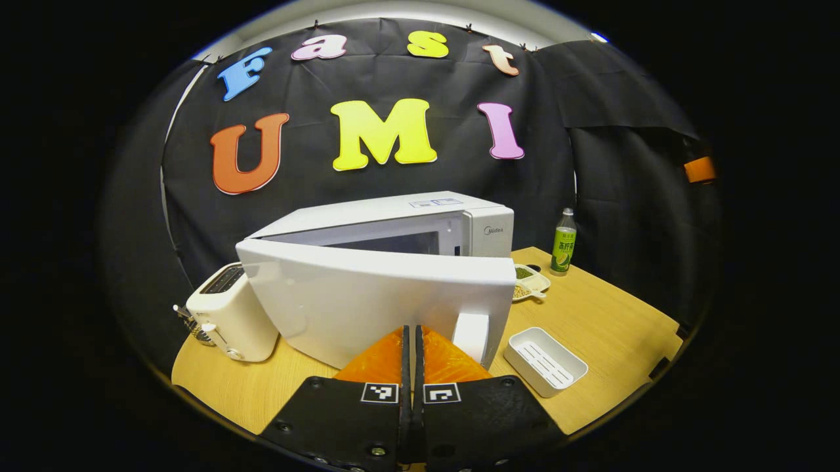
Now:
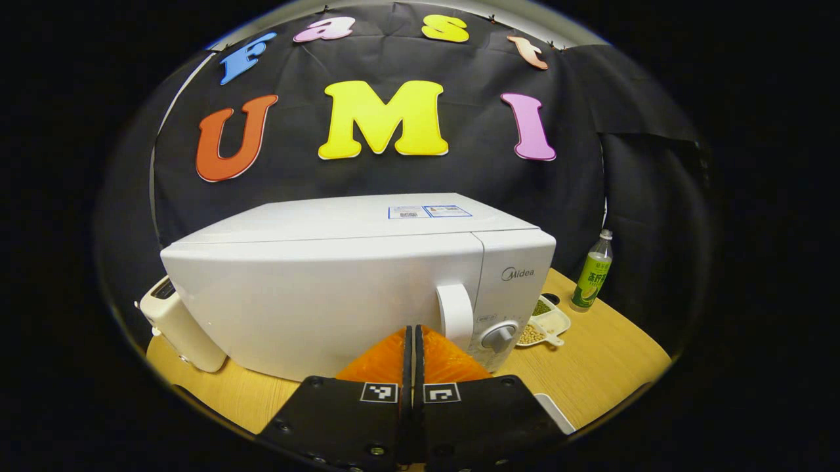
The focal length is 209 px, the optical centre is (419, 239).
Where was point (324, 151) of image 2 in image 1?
[338, 164]
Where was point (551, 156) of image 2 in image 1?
[520, 155]
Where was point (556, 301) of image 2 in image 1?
[538, 269]
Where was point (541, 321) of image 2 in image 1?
[526, 283]
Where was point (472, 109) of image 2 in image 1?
[453, 120]
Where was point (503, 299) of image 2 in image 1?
[488, 245]
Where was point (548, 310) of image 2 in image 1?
[530, 275]
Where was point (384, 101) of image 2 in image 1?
[382, 119]
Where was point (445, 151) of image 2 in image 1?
[434, 158]
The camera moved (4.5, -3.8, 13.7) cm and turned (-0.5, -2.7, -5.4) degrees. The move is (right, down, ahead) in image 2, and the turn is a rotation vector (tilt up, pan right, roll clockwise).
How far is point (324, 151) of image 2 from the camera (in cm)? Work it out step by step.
Same point in image 1: (338, 164)
Lens distortion: too large to triangulate
Estimated depth ~ 48.8 cm
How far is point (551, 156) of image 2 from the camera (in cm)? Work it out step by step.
Same point in image 1: (520, 155)
Lens distortion: too large to triangulate
Estimated depth ~ 56.4 cm
